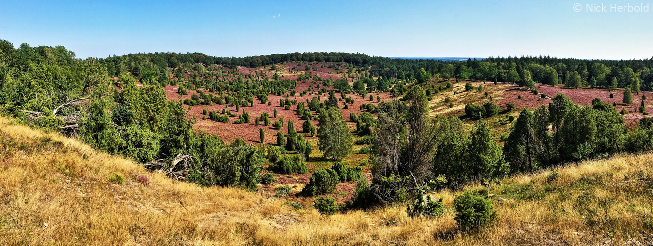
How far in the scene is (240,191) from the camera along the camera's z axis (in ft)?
44.7

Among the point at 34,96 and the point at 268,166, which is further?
the point at 268,166

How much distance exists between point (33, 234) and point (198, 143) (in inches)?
531

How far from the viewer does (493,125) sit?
54438 millimetres

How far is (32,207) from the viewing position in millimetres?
6090

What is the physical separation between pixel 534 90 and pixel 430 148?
75.3 metres

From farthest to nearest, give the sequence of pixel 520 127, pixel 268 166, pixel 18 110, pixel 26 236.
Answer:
1. pixel 268 166
2. pixel 520 127
3. pixel 18 110
4. pixel 26 236

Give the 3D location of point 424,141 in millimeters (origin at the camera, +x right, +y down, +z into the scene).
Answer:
(5012, 970, 14344)

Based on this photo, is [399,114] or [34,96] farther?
[34,96]

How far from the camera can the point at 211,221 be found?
26.9 ft

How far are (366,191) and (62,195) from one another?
12417 millimetres

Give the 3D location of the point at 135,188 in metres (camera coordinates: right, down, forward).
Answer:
(-6.49, 2.23, 9.51)

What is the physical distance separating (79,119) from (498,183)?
70.1 ft

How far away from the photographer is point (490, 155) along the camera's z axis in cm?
1880

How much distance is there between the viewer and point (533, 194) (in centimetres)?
975

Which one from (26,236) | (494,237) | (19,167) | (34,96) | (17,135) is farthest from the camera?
(34,96)

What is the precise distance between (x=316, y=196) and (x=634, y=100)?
265 feet

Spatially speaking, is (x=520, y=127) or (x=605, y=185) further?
(x=520, y=127)

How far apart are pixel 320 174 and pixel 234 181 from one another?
8708 mm

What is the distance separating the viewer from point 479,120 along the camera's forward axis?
51.8 m

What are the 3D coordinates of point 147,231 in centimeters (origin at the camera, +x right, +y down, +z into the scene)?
(-415, 251, 649)

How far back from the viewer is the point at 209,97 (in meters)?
74.9

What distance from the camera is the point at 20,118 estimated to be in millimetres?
13250
